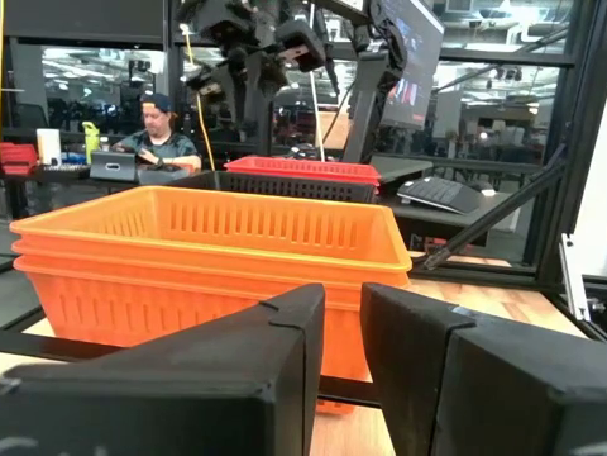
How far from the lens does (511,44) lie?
2.654 metres

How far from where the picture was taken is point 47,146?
1919 mm

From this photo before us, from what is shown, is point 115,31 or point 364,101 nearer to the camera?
point 364,101

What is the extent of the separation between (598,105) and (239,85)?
585 mm

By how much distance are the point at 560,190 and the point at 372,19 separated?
0.447 m

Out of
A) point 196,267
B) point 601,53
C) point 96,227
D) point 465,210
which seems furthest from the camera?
point 465,210

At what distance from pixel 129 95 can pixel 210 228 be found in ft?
9.261

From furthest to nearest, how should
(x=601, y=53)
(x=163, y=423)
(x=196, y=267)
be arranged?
(x=601, y=53) > (x=196, y=267) > (x=163, y=423)

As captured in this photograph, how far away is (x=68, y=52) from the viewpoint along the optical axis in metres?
2.682

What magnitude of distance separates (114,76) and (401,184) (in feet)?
7.190

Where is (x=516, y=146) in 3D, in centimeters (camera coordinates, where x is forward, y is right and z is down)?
(266.3, 139.3, -53.3)

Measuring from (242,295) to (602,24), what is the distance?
78.2cm

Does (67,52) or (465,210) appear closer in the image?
(465,210)

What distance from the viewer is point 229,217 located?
264mm

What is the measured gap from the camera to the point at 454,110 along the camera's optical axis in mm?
2618

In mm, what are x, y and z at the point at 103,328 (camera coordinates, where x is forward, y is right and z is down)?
(173, -85, 43)

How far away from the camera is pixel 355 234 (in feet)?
0.834

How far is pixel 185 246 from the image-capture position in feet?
0.493

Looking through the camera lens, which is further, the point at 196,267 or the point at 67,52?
the point at 67,52

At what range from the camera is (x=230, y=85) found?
0.519 metres

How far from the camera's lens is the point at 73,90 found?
2.732 metres

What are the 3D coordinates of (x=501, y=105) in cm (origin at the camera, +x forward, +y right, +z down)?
(261.8, 127.1, -78.5)

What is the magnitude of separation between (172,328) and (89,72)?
306.8 centimetres
